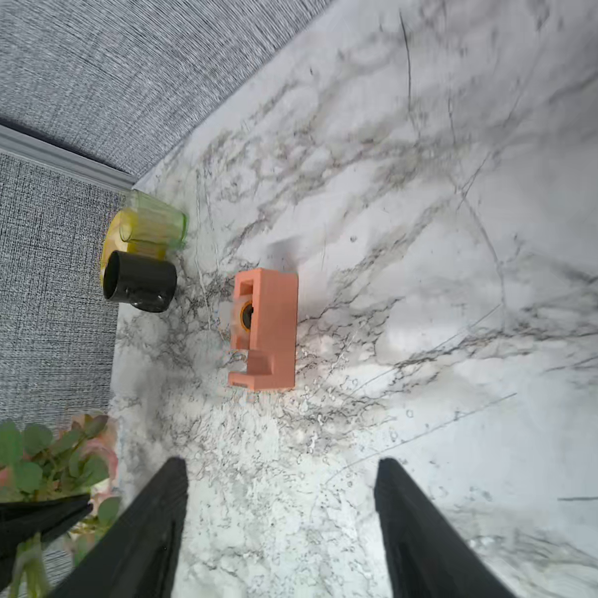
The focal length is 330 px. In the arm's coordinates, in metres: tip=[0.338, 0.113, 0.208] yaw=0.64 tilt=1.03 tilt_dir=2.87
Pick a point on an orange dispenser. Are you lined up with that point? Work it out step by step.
Orange dispenser: pixel (265, 289)
Going straight down, the gripper lands at: (490, 432)
Error right in the image ≈ -0.175 m
Error up in the image ≈ 0.120 m
Image right, in the arm's axes = (cos(yaw), sin(yaw)) = (cos(0.64), sin(0.64)) = (0.802, 0.597)
Image up, in the arm's axes = (-sin(yaw), cos(yaw)) = (-0.597, 0.802)
Move = error right × image right + error up × image up = -0.175 × (0.802, 0.597) + 0.120 × (-0.597, 0.802) = (-0.212, -0.008) m
Target = tip + move = (0.338, 0.113) + (-0.212, -0.008) = (0.126, 0.105) m
Length of the move = √((-0.212)² + (-0.008)²) = 0.212 m
Lined up (within 0.02 m)? 0.212 ≥ 0.02, so no
